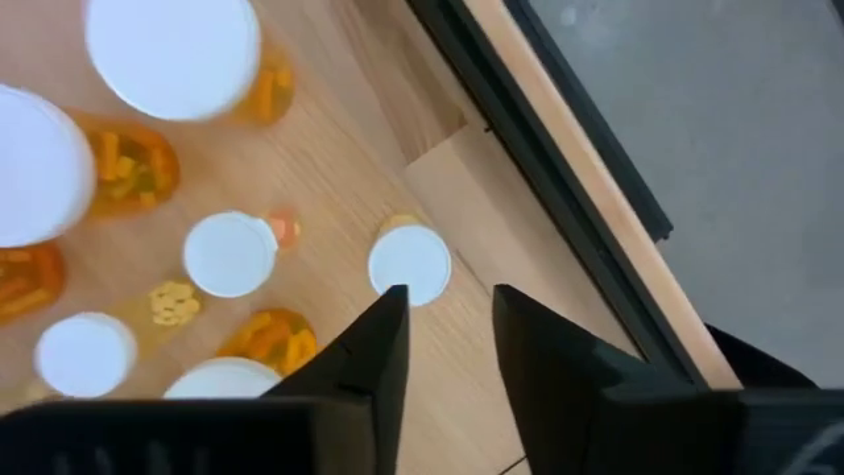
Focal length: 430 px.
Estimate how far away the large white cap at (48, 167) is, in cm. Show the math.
Physical size ~ 3.9 cm
Endpoints: (48, 102), (48, 239)
Size in pixels = 239 - 102 = 137 px
Distance = focal length * physical size / size in pixels = 430 * 3.9 / 137 = 12.2 cm
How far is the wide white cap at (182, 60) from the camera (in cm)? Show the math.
Physical size ~ 4.5 cm
Endpoints: (91, 60), (259, 60)
Size in pixels = 259 - 91 = 168 px
Distance = focal length * physical size / size in pixels = 430 * 4.5 / 168 = 11.5 cm
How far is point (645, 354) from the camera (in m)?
0.253
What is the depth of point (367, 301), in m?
0.199
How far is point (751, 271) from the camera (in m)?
1.188
